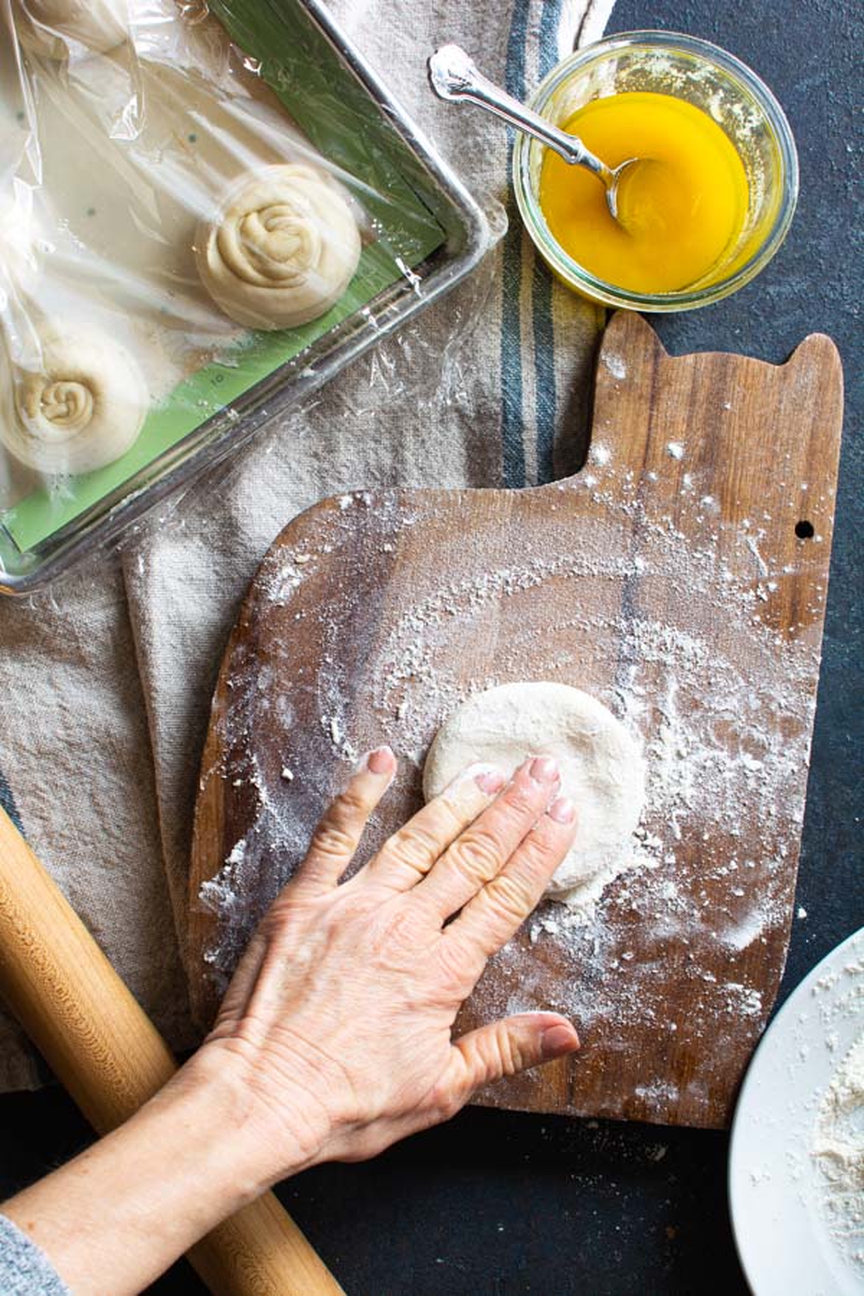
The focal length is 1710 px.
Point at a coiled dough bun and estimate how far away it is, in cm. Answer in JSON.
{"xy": [278, 248], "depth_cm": 68.9}
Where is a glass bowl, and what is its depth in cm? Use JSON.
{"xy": [709, 95], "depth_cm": 72.0}
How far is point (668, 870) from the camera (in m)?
0.707
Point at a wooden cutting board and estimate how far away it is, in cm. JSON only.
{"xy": [611, 625], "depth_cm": 71.2}
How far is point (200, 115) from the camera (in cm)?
70.2
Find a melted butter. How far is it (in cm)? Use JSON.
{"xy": [651, 195], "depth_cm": 70.6}
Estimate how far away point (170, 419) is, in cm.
70.7
